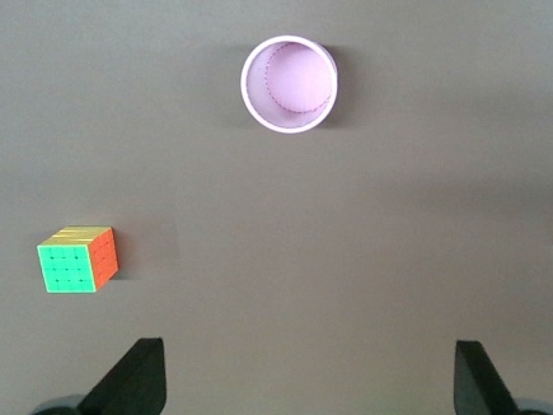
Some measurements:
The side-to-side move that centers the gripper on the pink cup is 46 millimetres left.
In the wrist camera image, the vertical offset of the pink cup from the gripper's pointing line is 153 millimetres up.
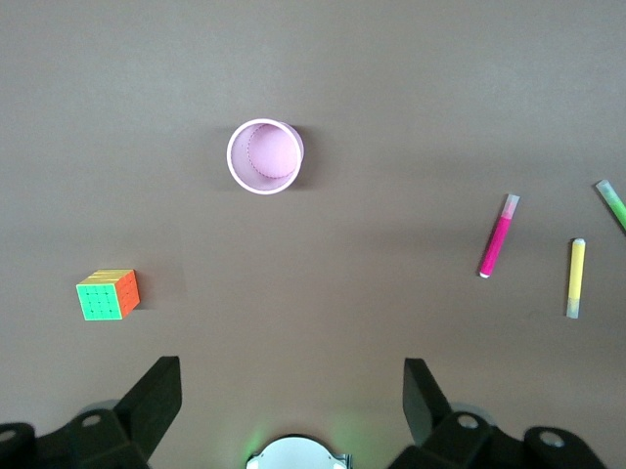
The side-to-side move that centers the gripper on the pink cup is 61 millimetres left.
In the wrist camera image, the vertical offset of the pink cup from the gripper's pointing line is 157 millimetres up.
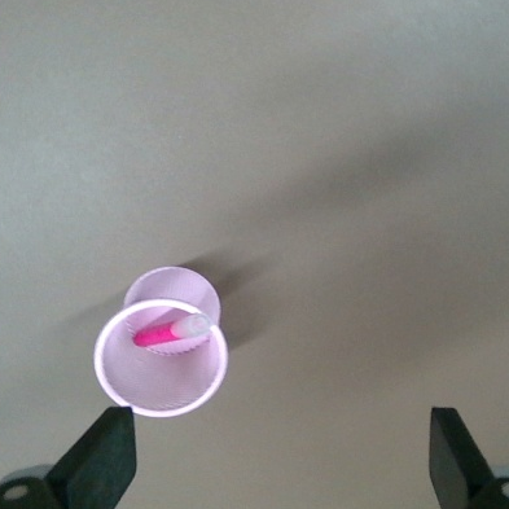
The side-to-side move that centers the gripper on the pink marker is 73 millimetres left.
